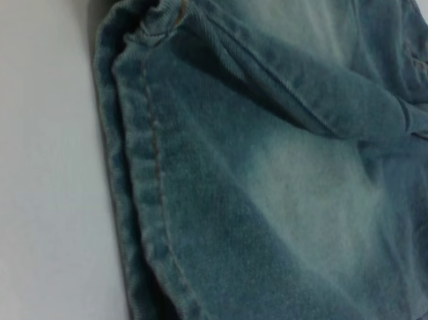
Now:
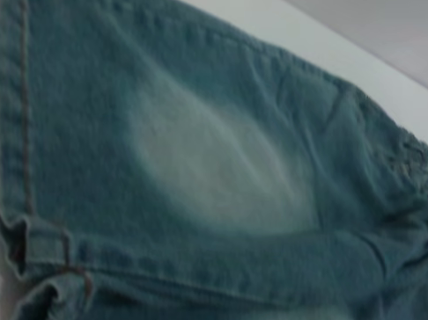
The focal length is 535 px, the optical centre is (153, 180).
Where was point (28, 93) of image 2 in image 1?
out of view
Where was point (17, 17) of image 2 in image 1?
out of view
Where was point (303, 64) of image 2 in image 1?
out of view
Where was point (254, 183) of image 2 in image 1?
[307, 17]
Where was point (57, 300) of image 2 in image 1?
[156, 8]
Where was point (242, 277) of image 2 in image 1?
[296, 72]
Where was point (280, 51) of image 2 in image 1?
out of view
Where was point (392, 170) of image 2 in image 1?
[414, 65]
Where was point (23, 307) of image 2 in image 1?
[118, 10]
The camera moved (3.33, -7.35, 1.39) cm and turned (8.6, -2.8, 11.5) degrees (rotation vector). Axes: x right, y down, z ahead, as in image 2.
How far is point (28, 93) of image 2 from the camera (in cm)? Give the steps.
In image 1: out of view, so can't triangulate
Estimated depth ≈ 24.7 cm
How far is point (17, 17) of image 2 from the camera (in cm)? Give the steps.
In image 1: out of view, so can't triangulate
Estimated depth ≈ 26.5 cm
